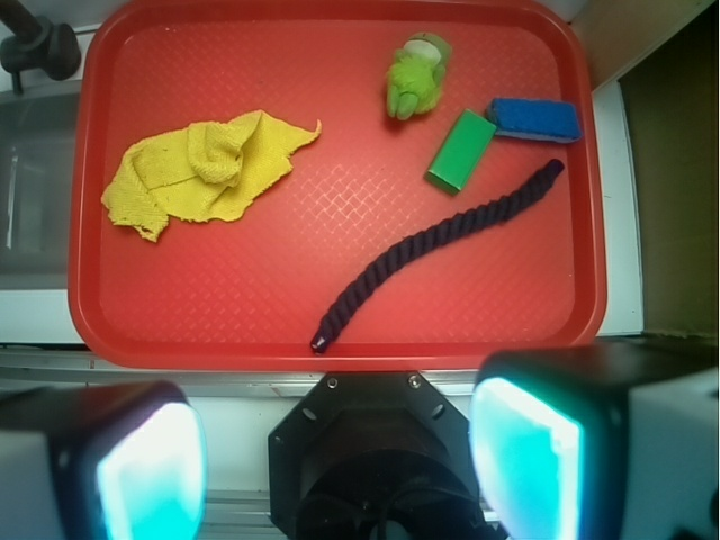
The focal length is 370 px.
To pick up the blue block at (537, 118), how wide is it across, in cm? 3.0
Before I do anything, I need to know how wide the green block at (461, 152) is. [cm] 3.0
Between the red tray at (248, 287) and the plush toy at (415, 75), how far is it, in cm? 19.8
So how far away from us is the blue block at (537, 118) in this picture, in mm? 275
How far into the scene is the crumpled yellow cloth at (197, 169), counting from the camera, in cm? 25.5
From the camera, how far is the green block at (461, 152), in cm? 27.5
